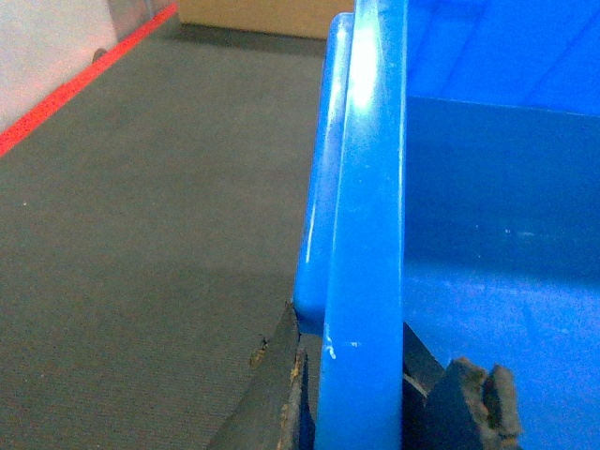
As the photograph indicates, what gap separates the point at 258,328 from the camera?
36.3cm

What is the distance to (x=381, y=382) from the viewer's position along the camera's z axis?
0.065 m

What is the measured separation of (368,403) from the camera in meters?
0.064

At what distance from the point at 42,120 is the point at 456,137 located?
0.659 meters

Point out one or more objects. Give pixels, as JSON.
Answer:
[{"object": "cardboard box", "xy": [254, 12]}]

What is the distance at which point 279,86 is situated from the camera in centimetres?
76.8

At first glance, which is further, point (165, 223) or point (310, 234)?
point (165, 223)

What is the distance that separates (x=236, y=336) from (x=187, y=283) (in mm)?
84

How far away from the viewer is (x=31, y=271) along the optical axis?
0.398 meters

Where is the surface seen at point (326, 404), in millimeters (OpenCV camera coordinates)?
(3, 28, 64)

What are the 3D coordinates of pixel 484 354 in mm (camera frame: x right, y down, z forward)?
(106, 73, 231)

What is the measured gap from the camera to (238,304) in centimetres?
38.2

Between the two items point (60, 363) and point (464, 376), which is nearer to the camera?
point (464, 376)

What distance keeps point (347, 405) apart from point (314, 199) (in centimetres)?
4.8

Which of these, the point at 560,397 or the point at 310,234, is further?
the point at 560,397

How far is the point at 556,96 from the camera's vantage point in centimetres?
26.4

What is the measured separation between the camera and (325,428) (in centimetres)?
6.2

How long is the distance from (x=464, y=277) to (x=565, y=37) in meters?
0.166
